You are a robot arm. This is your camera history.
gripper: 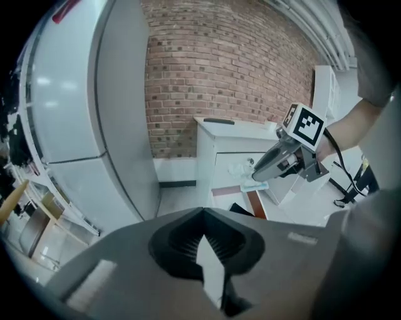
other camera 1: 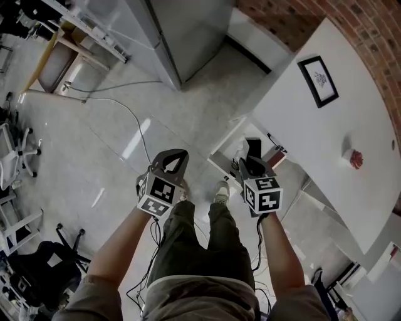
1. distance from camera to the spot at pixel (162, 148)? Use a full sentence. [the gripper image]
From where the picture was taken, the spot at pixel (162, 148) is about 852 mm away.
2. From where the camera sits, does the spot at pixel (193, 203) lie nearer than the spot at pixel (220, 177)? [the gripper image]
nope
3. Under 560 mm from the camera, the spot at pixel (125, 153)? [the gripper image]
yep
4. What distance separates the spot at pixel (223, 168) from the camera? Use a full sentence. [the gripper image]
The spot at pixel (223, 168) sits 383 mm from the camera.
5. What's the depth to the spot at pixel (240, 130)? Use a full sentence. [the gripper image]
Relative to the camera, the spot at pixel (240, 130) sits at a depth of 375 mm.
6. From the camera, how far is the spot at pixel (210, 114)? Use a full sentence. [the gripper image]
The z-distance from the camera to the spot at pixel (210, 114) is 775 mm.
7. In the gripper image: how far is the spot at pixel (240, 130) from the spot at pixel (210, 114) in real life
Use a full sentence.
Measured point to point, the spot at pixel (210, 114) and the spot at pixel (240, 130) are 491 mm apart.
